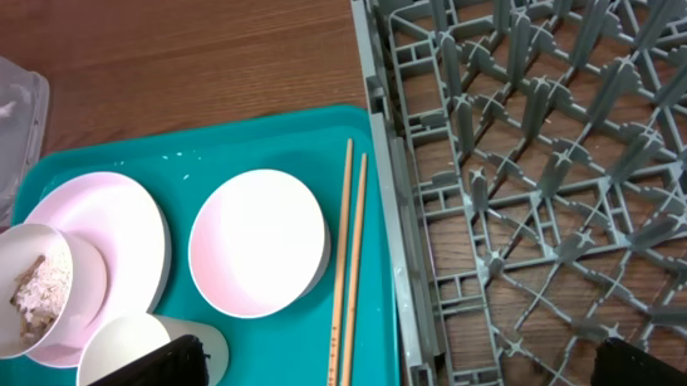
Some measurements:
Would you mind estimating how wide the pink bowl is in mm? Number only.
118
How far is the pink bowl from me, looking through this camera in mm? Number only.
366
